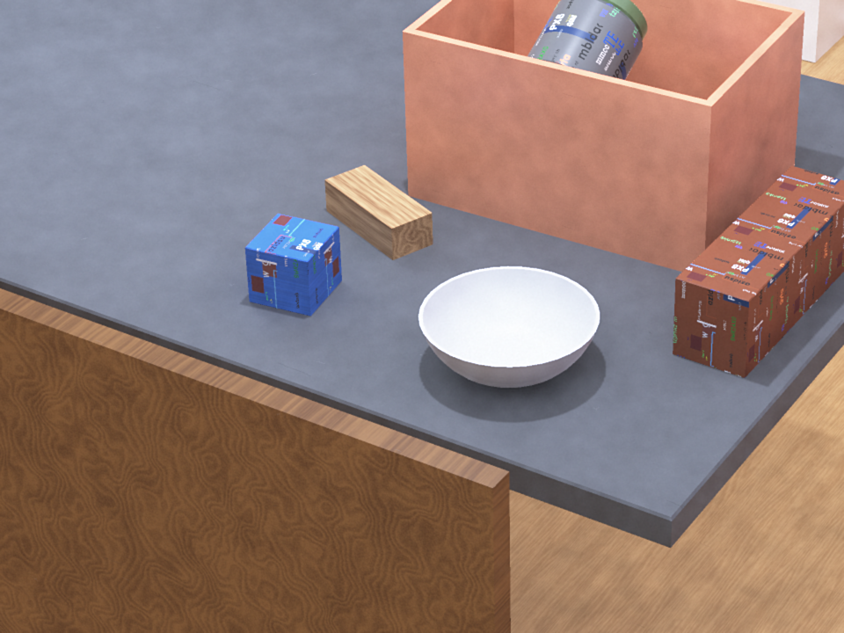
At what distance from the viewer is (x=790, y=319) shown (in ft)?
6.591

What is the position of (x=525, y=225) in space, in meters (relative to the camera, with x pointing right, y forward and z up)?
(0.094, 2.161, 0.082)

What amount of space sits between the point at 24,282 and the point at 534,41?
1.799 ft

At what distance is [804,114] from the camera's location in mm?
2324

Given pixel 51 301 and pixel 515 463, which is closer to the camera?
pixel 515 463

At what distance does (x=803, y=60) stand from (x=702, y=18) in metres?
1.657

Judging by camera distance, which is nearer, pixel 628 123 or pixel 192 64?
pixel 628 123

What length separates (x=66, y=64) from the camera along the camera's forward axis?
8.053ft

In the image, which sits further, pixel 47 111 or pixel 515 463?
pixel 47 111

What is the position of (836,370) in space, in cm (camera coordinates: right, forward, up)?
(53.6, 308.9, -7.0)

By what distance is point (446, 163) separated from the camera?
85.54 inches

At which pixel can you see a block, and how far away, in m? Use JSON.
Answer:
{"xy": [379, 212], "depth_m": 2.129}

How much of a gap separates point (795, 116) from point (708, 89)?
87 mm

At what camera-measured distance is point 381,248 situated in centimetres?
213.3

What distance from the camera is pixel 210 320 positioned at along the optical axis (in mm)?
2051

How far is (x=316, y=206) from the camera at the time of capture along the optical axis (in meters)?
2.206

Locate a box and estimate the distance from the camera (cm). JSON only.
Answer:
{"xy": [761, 273], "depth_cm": 194.8}

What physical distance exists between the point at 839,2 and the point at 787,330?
1899mm

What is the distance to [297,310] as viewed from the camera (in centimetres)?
205.4
